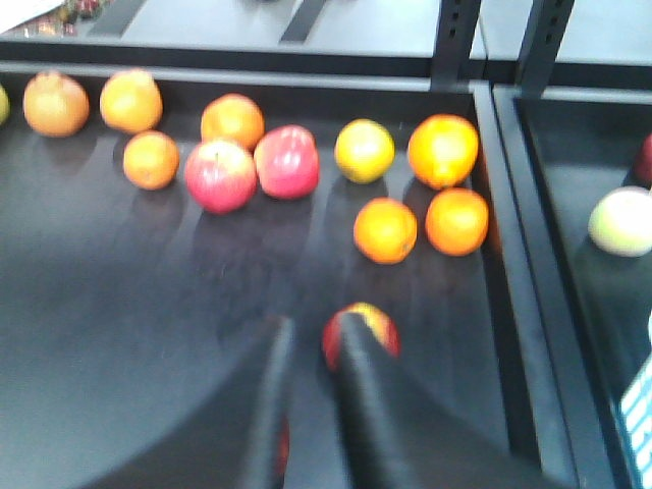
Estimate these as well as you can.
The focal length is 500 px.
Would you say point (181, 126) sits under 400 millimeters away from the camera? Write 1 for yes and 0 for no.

0

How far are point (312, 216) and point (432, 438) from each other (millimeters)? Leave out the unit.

591

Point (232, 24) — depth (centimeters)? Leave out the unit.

109.4

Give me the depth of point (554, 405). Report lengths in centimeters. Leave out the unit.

42.0

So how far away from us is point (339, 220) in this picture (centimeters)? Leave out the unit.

67.0

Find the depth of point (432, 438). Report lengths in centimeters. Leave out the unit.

8.9

